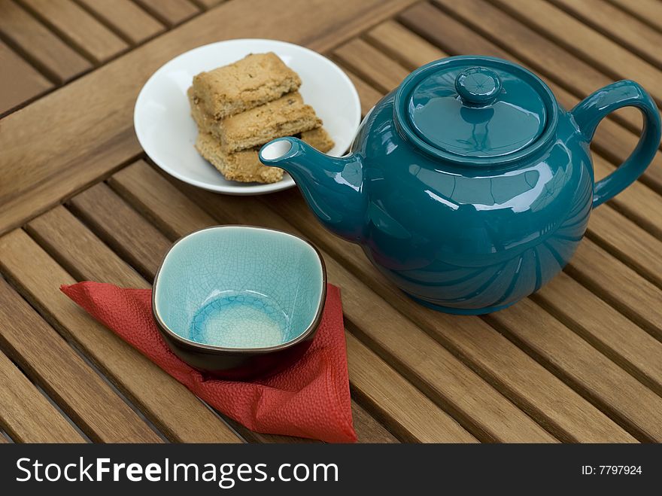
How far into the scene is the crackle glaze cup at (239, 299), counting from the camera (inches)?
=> The camera is 29.6 inches from the crackle glaze cup at (239, 299).
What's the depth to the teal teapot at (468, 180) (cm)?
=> I'd say 66.6 centimeters.
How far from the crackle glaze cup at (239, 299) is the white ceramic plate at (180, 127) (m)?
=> Just about 0.156 meters.
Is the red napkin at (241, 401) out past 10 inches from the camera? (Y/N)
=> Y
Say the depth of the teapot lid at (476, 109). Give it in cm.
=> 67.4 centimeters, roughly.
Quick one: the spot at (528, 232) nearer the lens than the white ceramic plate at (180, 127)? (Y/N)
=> Y
